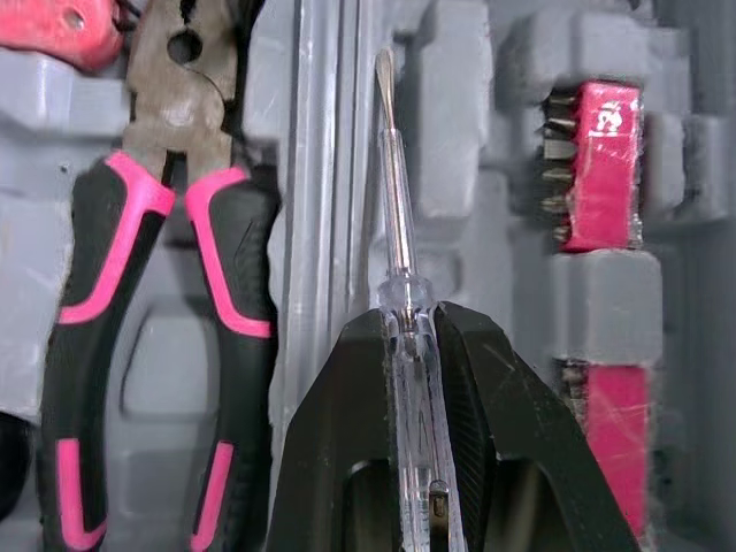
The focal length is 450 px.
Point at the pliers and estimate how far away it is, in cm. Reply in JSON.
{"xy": [121, 198], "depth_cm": 10.4}
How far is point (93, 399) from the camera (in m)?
0.104
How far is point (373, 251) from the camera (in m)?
0.114
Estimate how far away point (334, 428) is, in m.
0.063
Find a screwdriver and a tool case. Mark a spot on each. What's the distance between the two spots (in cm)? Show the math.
Screwdriver: pixel (428, 485), depth: about 7.8 cm
Tool case: pixel (481, 62), depth: about 12.1 cm
Gap in the image plane: about 9.7 cm
Depth gap = 12.1 - 7.8 = 4.3 cm
Distance = sqrt(gap in the image plane^2 + depth gap^2) = sqrt(9.7^2 + 4.3^2) = 10.6 cm
